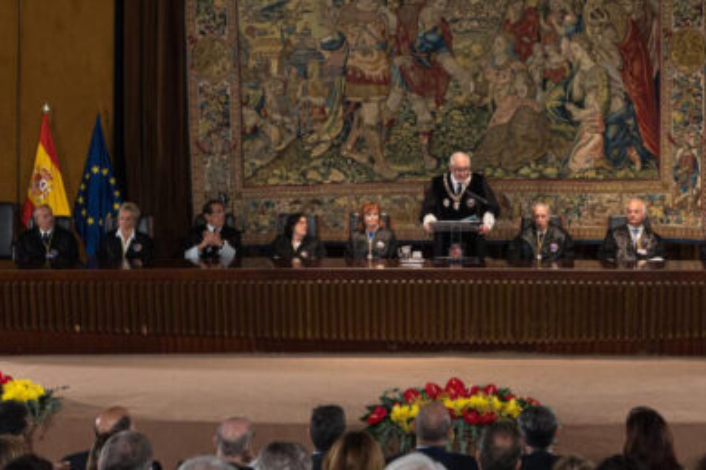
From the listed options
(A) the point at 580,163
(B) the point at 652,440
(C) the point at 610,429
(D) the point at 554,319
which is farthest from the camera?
(A) the point at 580,163

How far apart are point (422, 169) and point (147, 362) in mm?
3908

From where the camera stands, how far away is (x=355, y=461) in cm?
337

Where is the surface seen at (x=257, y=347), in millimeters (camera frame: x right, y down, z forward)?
(-581, 695, 7831)

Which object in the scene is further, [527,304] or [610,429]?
[527,304]

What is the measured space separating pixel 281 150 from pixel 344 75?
837 millimetres

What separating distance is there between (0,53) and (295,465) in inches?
334

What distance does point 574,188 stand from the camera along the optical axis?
1053 cm

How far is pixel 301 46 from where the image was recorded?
10792 mm

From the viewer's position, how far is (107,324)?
25.1ft

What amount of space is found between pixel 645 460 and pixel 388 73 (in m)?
7.32

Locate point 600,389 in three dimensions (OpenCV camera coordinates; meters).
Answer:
(1.28, 0.80, 6.52)

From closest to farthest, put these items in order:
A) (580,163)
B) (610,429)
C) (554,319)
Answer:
(610,429)
(554,319)
(580,163)

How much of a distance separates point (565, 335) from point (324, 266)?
151 cm

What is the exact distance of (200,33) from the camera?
10775mm

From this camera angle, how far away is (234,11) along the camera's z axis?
10.8 metres

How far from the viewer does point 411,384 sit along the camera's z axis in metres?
6.69

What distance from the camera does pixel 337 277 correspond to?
756cm

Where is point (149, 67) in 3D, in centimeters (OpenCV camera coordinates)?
(-171, -141, 1082)

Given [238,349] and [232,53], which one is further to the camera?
[232,53]

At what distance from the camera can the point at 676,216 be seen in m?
10.4

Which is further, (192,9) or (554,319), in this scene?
(192,9)

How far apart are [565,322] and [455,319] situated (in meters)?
0.66
